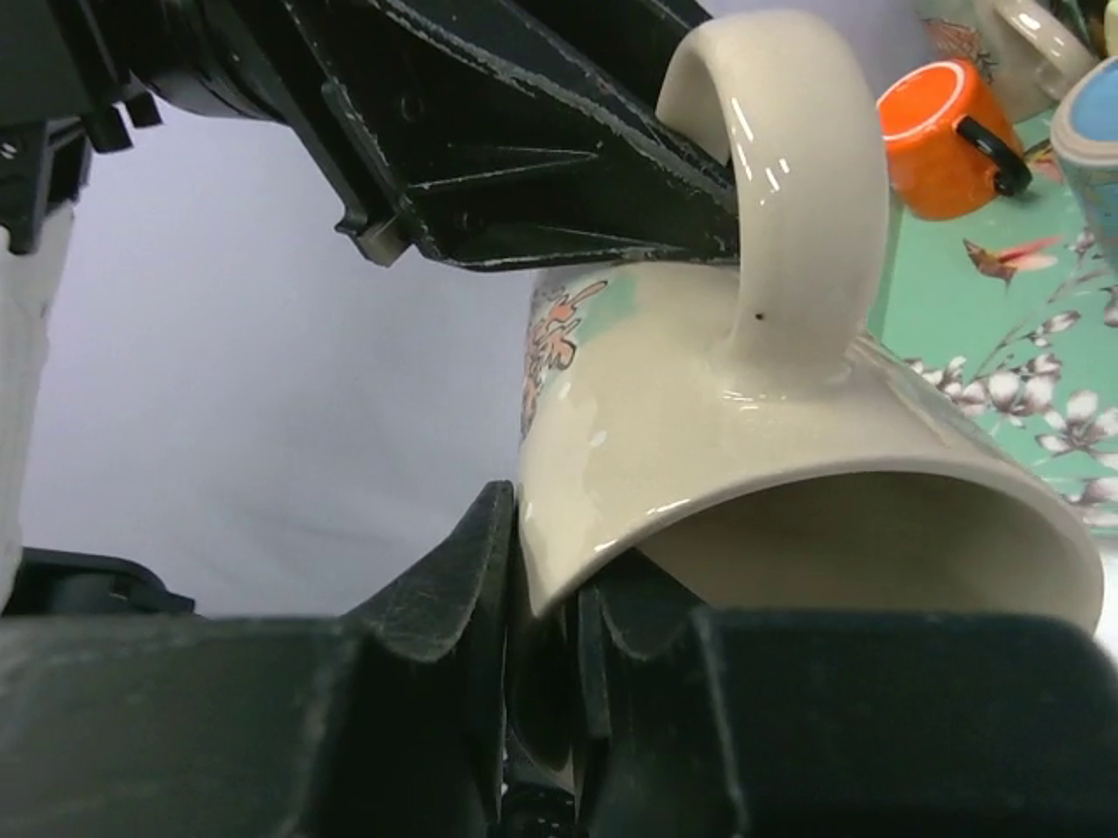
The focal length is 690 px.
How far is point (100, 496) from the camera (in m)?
0.560
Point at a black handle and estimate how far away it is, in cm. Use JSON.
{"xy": [1015, 175], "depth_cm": 47.2}
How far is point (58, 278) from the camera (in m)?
0.237
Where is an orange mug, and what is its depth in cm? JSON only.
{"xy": [952, 147], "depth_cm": 48.3}
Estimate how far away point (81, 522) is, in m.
0.560
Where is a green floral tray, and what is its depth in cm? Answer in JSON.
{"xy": [1000, 297], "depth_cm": 47.3}
